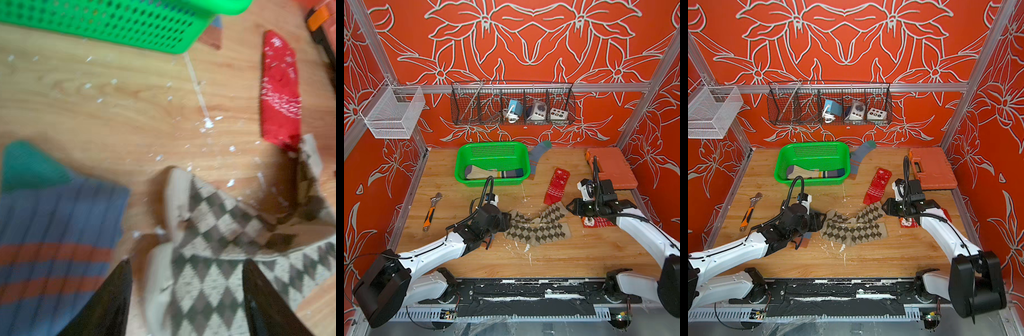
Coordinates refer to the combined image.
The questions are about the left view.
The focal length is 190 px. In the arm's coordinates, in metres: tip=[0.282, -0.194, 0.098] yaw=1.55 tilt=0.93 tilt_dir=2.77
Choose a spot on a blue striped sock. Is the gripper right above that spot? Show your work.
Blue striped sock: pixel (43, 255)
Where the gripper would land: (147, 259)
Error right in the image ≈ -0.071 m
Error up in the image ≈ 0.005 m
Image right, in the arm's axes = (cos(yaw), sin(yaw)) = (cos(1.55), sin(1.55)) = (0.021, 1.000)
Image up, in the arm's axes = (-sin(yaw), cos(yaw)) = (-1.000, 0.021)
Move = error right * image right + error up * image up = -0.071 * (0.021, 1.000) + 0.005 * (-1.000, 0.021) = (-0.006, -0.071) m
Target = tip + move = (0.282, -0.194) + (-0.006, -0.071) = (0.276, -0.265) m
Distance to move = sqrt((-0.006)^2 + (-0.071)^2) = 0.071 m
Lined up (within 0.02 m)? 0.071 >= 0.02, so no
